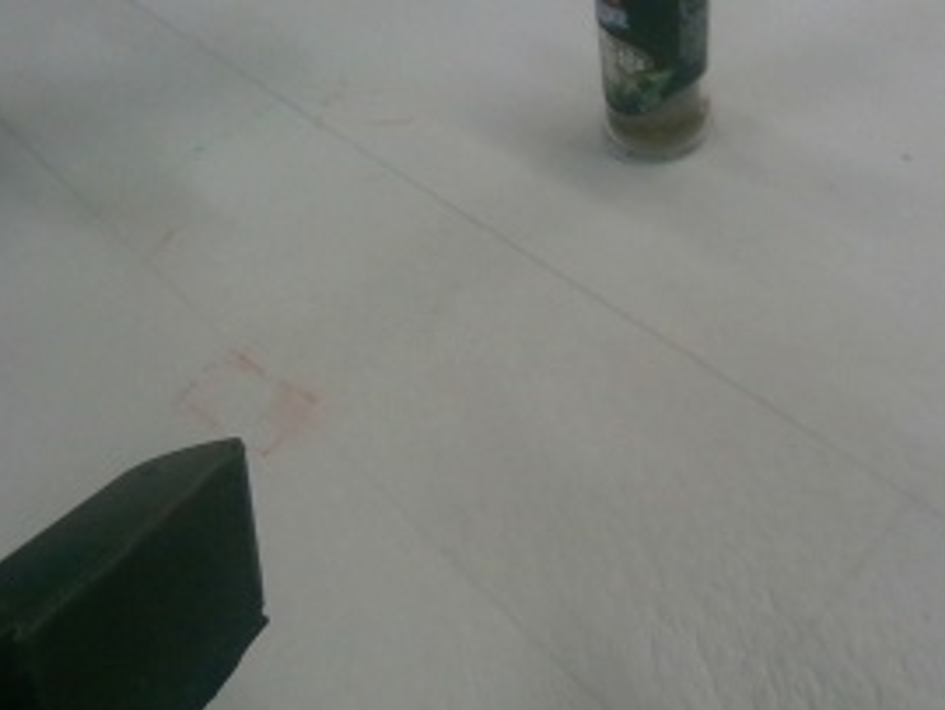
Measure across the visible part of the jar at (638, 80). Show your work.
Physical span ≈ 3.3 cm
Endpoints: (603, 80), (701, 80)
Span in pixels = 701 - 603 = 98 px
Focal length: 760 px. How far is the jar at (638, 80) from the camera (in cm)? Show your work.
Distance from the camera = focal length × physical span / span in pixels = 760 × 3.3 / 98 = 25.6 cm
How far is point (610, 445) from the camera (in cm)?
21.8
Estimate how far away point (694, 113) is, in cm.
27.0
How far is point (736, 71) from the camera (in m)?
0.305
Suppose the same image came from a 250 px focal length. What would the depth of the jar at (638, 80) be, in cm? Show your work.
Distance from the camera = focal length × physical span / span in pixels = 250 × 3.3 / 98 = 8.4 cm
